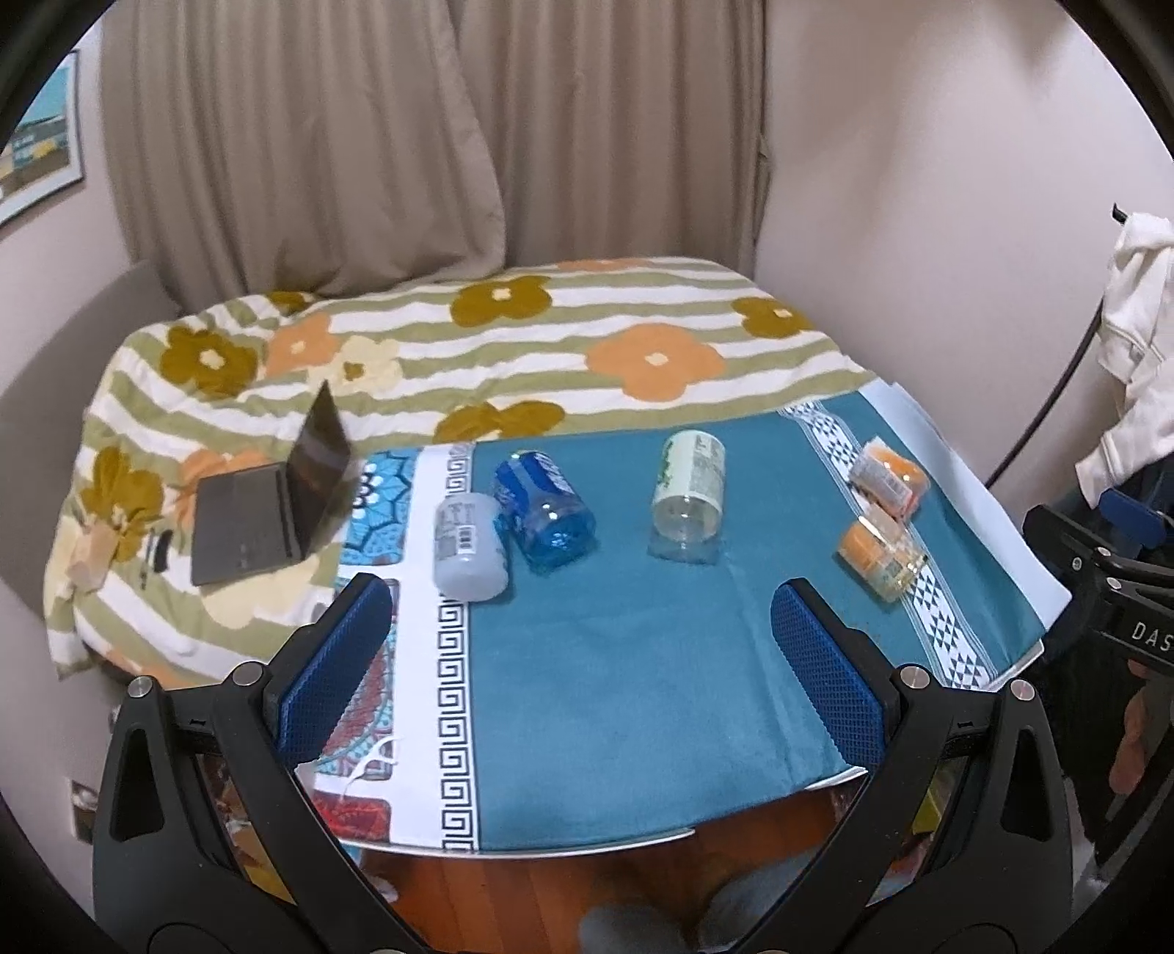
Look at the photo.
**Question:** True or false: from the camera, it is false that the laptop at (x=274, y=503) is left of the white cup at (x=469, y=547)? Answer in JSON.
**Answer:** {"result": "false"}

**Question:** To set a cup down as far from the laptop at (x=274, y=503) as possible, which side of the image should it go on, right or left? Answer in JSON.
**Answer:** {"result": "right"}

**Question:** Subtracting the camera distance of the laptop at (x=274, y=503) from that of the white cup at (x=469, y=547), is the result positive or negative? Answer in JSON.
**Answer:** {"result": "negative"}

